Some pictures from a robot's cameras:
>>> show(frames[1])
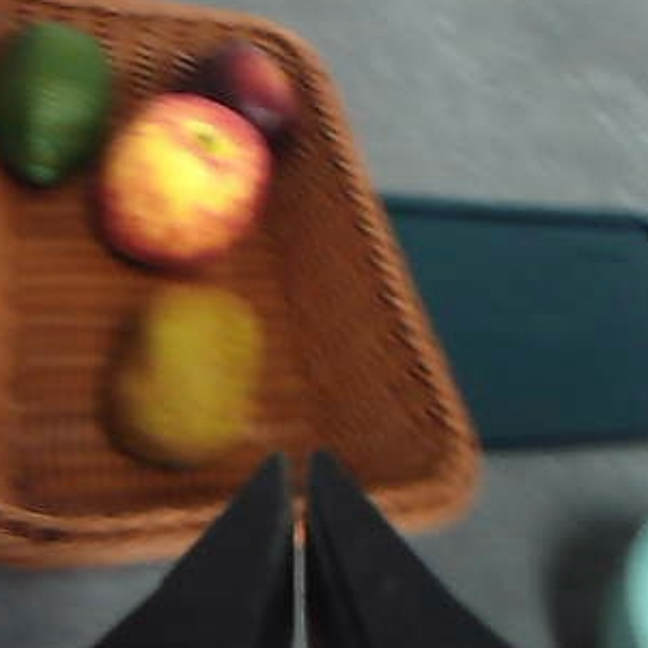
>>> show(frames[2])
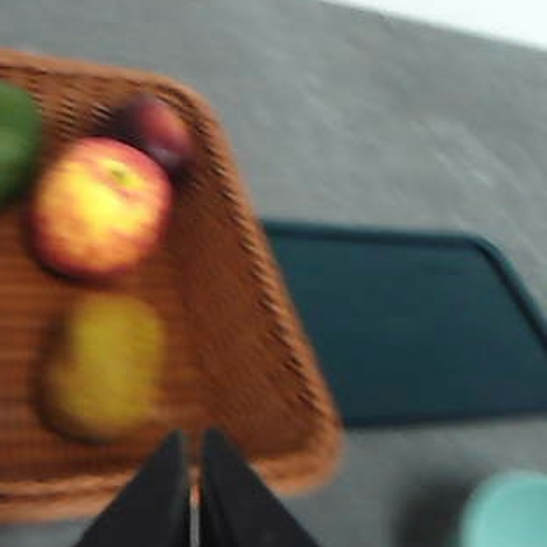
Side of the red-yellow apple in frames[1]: left.
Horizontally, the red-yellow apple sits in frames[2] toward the left.
